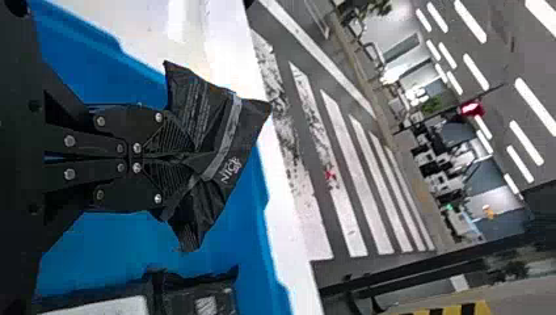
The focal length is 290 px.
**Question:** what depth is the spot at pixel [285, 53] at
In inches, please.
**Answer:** 131.8 inches

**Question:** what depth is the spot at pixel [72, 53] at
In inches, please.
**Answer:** 8.8 inches

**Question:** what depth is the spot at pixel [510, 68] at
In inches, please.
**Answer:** 214.0 inches

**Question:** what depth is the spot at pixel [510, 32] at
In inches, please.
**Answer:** 183.0 inches

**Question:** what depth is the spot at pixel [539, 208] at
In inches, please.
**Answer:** 43.9 inches

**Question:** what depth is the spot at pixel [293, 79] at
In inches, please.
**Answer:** 123.2 inches

